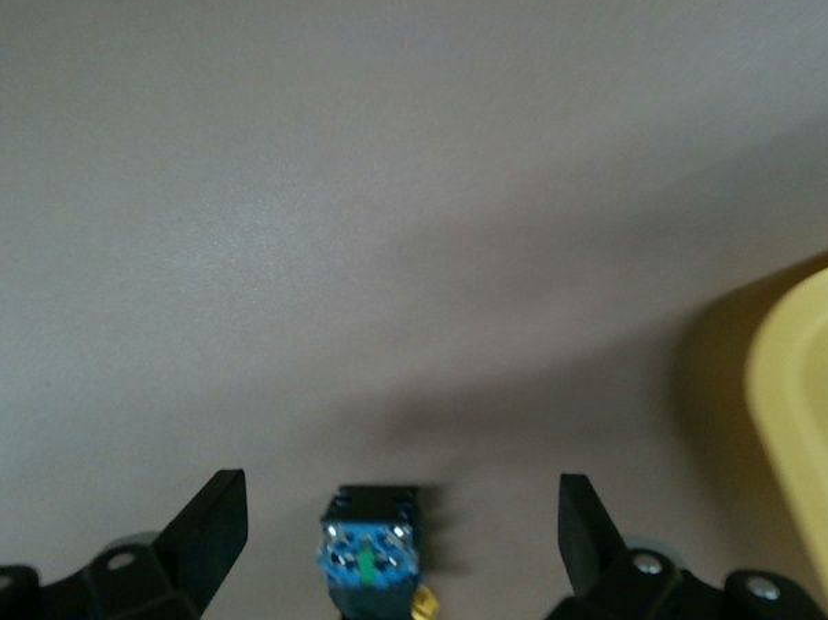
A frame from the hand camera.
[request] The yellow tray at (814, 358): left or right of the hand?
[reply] right
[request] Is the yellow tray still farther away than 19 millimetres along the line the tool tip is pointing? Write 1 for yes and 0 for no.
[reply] 1
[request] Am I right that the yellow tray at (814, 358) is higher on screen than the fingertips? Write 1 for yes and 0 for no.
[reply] 1
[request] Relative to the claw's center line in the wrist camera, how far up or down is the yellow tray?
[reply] up: 32 millimetres
